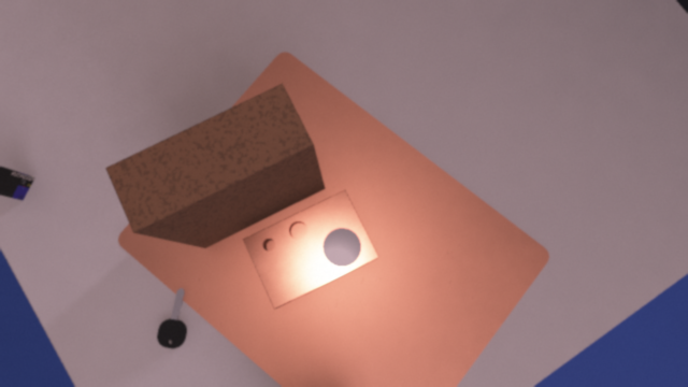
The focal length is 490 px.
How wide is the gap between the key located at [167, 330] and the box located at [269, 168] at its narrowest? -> 1.7 inches
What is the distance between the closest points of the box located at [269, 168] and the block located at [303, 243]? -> 0.5 inches
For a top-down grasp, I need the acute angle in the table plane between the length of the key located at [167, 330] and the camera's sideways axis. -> 80 degrees
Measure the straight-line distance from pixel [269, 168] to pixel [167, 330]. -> 9.0 inches
